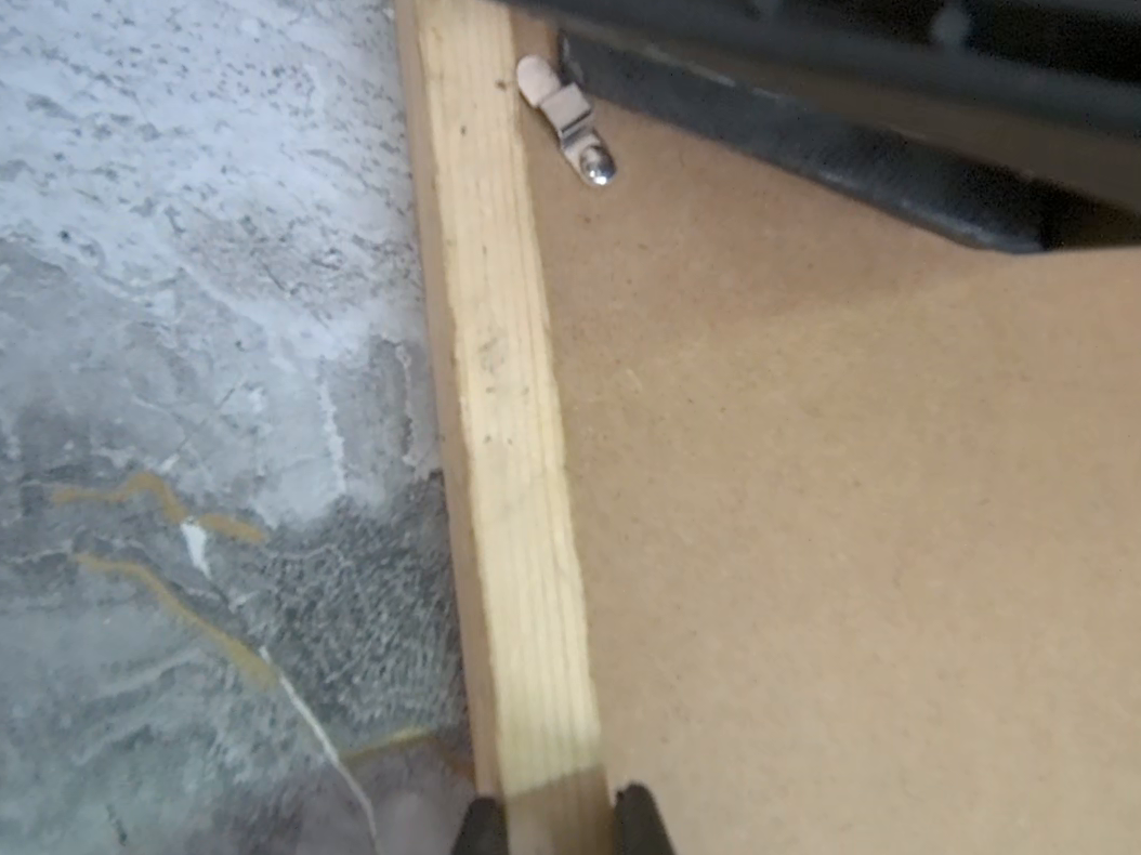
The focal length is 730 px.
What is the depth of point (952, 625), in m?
0.123
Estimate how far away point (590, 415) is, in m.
0.111
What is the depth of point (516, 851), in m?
0.089
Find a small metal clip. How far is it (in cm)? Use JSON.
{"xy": [561, 103], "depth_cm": 11.7}
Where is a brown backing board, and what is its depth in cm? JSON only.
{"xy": [1102, 576], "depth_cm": 13.3}
